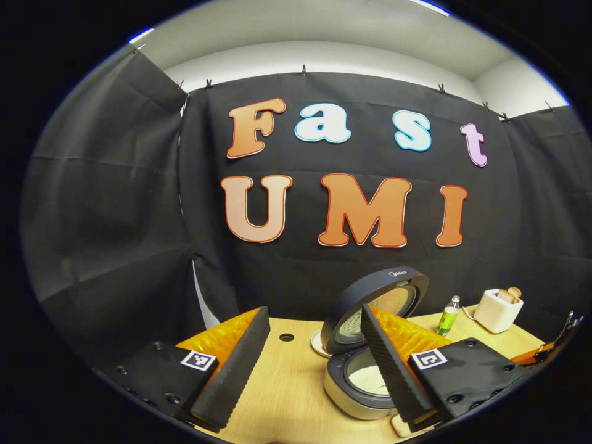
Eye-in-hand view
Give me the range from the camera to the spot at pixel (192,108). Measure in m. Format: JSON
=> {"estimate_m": 0.816}
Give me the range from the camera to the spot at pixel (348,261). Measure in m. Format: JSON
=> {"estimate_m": 0.780}
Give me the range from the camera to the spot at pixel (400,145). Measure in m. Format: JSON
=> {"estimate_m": 0.700}
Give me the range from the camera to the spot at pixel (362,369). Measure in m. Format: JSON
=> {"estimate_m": 0.347}
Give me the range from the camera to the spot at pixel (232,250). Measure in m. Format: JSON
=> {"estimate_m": 0.907}
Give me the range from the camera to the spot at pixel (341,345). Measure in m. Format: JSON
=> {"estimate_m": 0.337}
